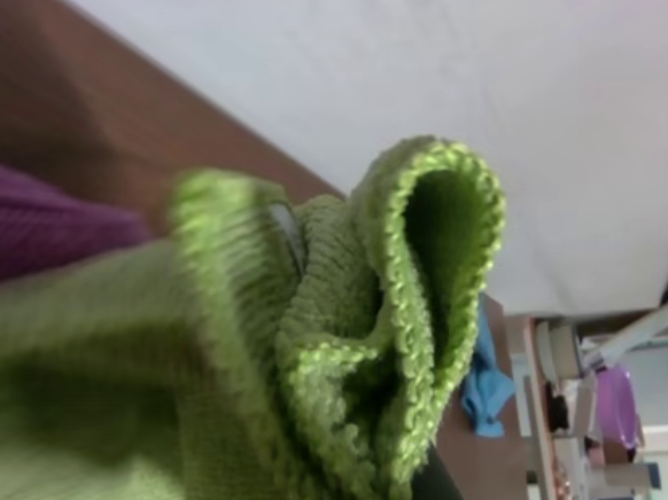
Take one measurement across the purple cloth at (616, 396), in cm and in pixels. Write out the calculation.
Real size ≈ 26.5 cm
Edges: (616, 365), (616, 439)
Size in pixels = 439 − 365 = 74 px
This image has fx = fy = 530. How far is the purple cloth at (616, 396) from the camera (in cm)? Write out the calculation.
Depth = focal length × real size / size in pixels = 530 × 26.5 / 74 = 189.8 cm
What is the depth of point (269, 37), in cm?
35.0
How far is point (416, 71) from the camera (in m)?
0.407
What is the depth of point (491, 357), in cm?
82.5
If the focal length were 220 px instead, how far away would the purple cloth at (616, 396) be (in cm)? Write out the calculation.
Depth = focal length × real size / size in pixels = 220 × 26.5 / 74 = 78.8 cm
